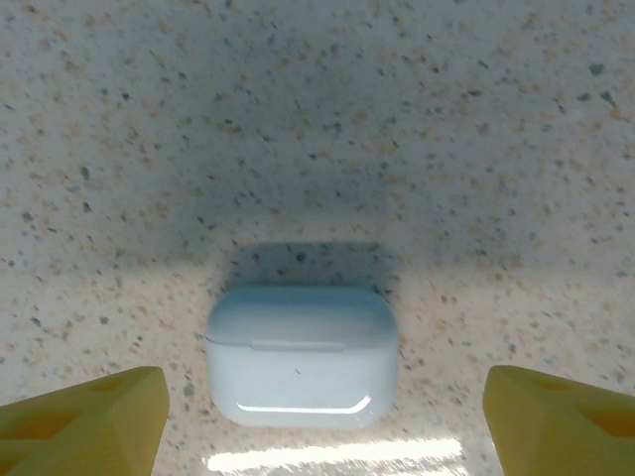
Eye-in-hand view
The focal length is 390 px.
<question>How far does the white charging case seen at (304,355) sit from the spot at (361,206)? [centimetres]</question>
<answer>about 5.1cm</answer>
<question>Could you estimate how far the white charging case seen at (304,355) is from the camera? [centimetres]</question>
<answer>about 11.3cm</answer>
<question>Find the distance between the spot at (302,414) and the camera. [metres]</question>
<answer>about 0.117m</answer>
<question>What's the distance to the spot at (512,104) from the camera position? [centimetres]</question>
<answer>about 12.3cm</answer>
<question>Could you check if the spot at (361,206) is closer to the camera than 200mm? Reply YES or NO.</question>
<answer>YES</answer>
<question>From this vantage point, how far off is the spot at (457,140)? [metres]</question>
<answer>about 0.125m</answer>
